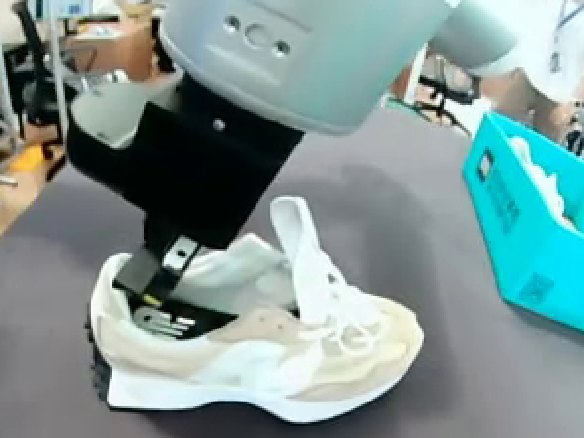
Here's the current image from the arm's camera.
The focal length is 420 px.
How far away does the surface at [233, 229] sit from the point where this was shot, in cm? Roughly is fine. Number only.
20
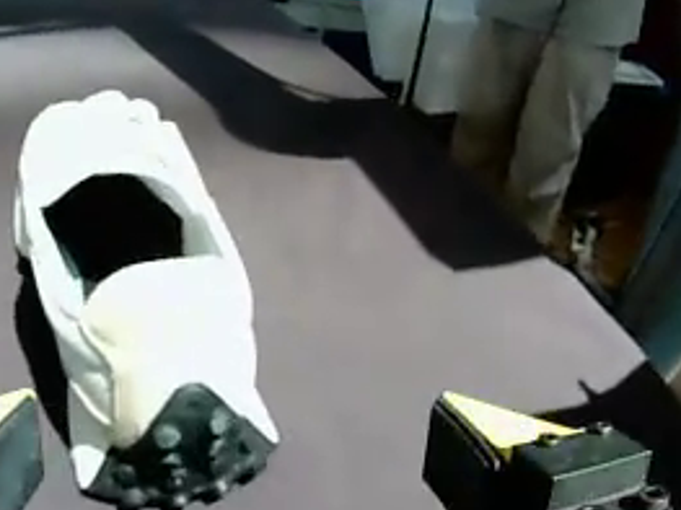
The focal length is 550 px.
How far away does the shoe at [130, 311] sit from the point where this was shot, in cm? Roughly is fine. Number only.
17
